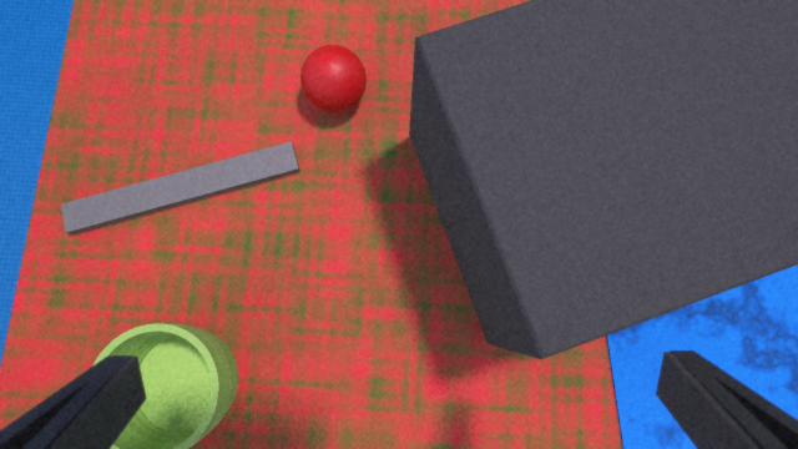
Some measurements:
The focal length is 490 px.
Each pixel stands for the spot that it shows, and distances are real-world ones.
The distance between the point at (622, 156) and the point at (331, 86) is 4.3 inches.
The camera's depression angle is 79°.
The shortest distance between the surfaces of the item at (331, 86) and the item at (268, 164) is 0.7 inches.
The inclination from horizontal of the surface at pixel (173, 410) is 0°.
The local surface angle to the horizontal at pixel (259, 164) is 0°.
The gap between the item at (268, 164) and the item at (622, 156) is 1.9 inches.
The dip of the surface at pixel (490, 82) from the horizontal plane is 0°.
